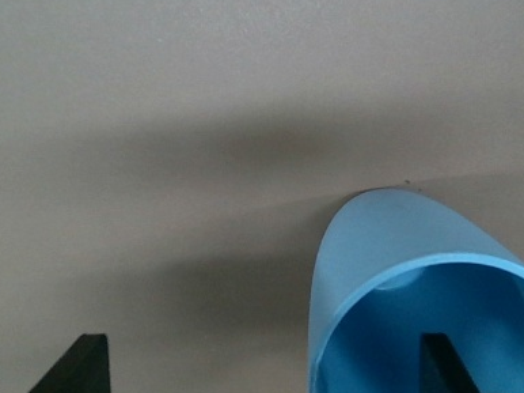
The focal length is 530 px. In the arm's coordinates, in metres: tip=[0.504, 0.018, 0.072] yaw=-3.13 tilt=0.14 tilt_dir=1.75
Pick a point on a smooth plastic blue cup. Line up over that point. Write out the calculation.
Smooth plastic blue cup: pixel (498, 299)
Going straight down, the gripper lands at: (272, 243)
Offset right in the image ~ 0.090 m
Offset up in the image ~ -0.008 m
Image right, in the arm's axes = (cos(yaw), sin(yaw)) = (cos(-3.13), sin(-3.13)) = (-1.000, -0.012)
Image up, in the arm's axes = (-sin(yaw), cos(yaw)) = (0.012, -1.000)
Move = offset right * image right + offset up * image up = 0.090 * (-1.000, -0.012) + (-0.008) * (0.012, -1.000) = (-0.090, 0.007) m
Goal = tip + move = (0.504, 0.018) + (-0.090, 0.007) = (0.414, 0.025) m
Length of the move = sqrt((-0.090)**2 + 0.007**2) = 0.090 m
Already lined up (within 0.02 m)? 0.090 >= 0.02, so no
